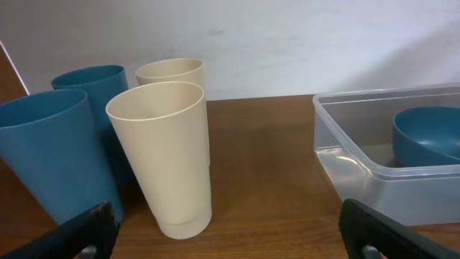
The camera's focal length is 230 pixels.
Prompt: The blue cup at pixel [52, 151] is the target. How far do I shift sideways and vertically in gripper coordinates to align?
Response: 162 mm left; 38 mm down

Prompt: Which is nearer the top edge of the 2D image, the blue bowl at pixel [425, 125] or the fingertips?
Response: the blue bowl at pixel [425, 125]

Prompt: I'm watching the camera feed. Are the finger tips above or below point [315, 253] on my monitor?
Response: above

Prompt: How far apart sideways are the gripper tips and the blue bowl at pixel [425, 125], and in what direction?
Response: 306 mm right

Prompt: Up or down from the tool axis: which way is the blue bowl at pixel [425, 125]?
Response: down

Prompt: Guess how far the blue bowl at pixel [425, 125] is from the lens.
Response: 362 mm

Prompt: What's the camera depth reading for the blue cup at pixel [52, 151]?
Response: 210 mm

